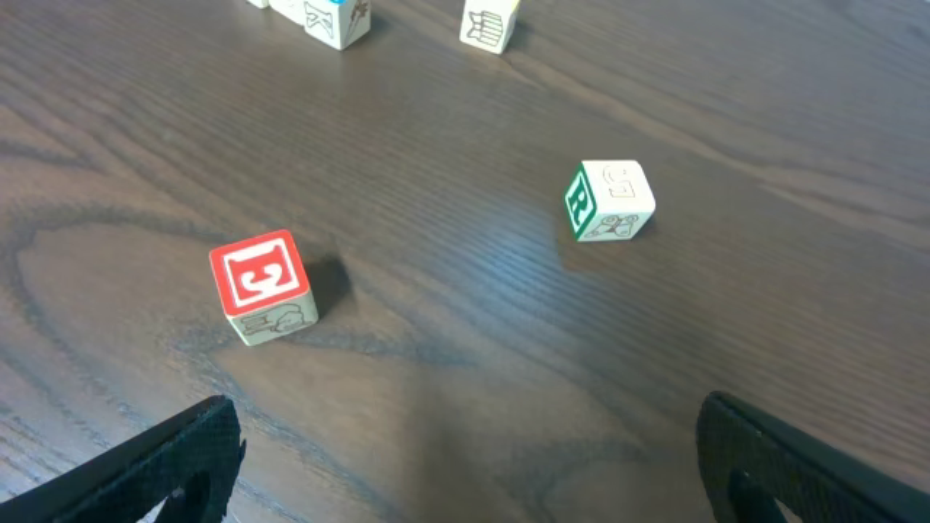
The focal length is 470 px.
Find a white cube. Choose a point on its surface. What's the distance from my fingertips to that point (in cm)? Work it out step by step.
Where the fingertips would meet: at (459, 432), depth ≈ 9.5 cm
White cube: at (608, 195), depth ≈ 21.9 cm
Forward = object depth - fingertip depth = 21.9 - 9.5 = 12.4 cm
Right of the fingertips ≈ 6.9 cm
Down from the fingertips ≈ -6.4 cm
Straight-line distance = √(forward² + right² + down²) = √(12.4² + 6.9² + (-6.4)²) = 15.6 cm
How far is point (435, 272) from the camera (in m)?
0.22
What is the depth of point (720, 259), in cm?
24.7
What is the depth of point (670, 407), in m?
0.20
